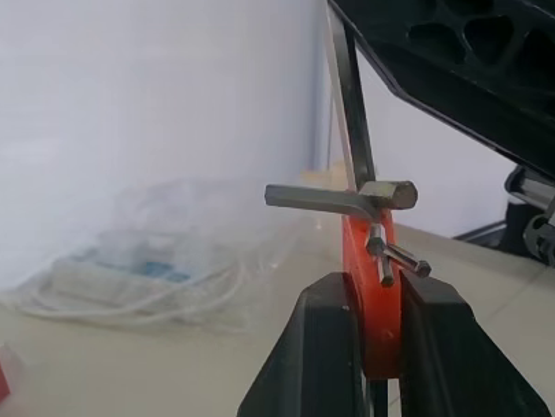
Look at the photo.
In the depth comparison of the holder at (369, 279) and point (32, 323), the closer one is the holder at (369, 279).
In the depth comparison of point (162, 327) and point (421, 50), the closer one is point (421, 50).
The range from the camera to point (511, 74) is 3.2in.
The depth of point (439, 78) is 3.3in.
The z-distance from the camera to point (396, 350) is 3.2in.
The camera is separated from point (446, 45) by 3.3in.
